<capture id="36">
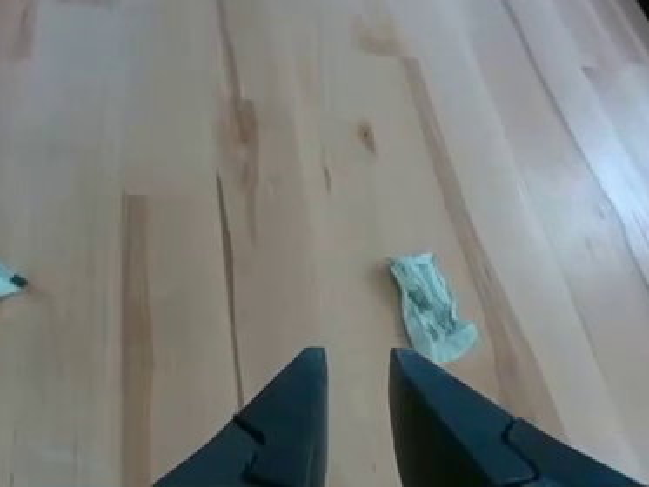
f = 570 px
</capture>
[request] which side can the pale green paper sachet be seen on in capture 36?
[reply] right
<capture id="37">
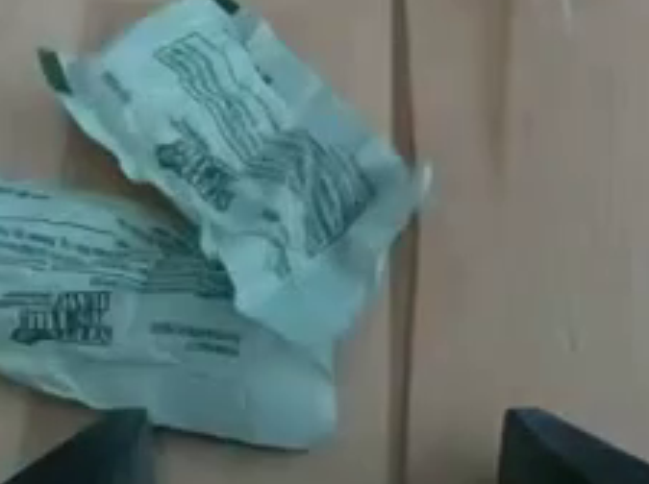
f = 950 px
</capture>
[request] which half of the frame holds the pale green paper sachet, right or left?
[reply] left
